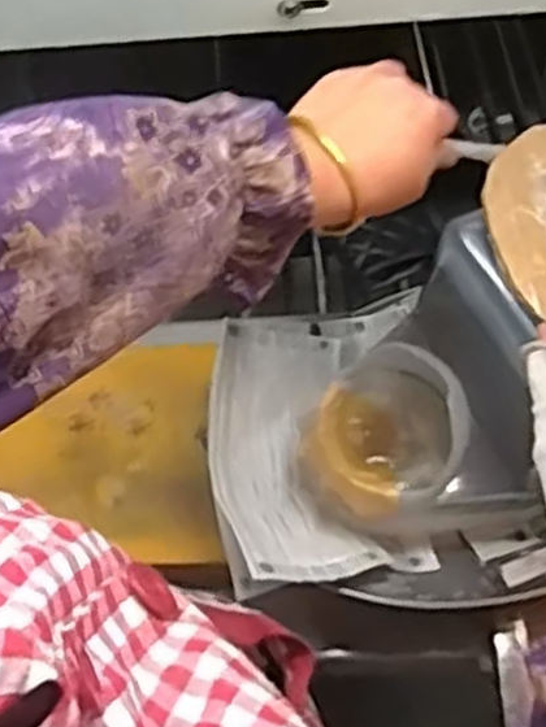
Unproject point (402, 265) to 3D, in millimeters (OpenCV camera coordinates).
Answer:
(100, -79, 749)

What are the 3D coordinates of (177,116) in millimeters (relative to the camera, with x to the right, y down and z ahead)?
(-41, -106, 395)

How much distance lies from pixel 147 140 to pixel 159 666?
200 mm

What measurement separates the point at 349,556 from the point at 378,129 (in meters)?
0.253

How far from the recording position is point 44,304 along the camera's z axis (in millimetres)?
365

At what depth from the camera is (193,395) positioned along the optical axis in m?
0.676

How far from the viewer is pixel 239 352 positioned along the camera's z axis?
629mm

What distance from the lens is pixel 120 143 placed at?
1.249 ft

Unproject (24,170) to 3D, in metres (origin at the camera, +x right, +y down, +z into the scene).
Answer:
(-0.095, -0.073, 0.350)

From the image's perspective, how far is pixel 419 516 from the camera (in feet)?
1.967

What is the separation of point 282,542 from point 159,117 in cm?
28.2

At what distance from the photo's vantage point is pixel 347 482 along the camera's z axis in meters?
0.568

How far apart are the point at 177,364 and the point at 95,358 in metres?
0.305

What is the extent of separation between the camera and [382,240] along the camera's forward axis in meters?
0.760

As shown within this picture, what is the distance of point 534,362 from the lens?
477mm

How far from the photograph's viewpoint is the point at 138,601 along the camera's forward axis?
34.2 centimetres
